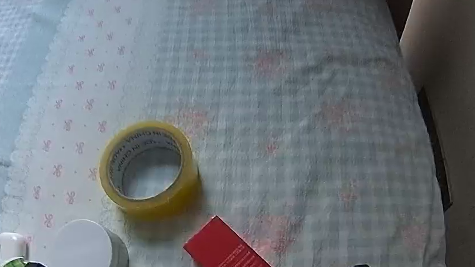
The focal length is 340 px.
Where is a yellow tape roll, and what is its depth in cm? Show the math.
Location: (139, 137)
Edges: (102, 186), (192, 156)
Apparent size = sqrt((192 - 102)**2 + (186 - 156)**2) = 95 px
True size ~ 9.1 cm
Depth = focal length * true size / apparent size = 340 * 9.1 / 95 = 32.6 cm
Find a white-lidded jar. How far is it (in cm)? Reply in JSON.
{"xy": [87, 258], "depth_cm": 29.4}
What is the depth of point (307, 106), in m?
0.367
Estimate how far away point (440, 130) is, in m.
0.502
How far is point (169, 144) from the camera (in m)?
0.361
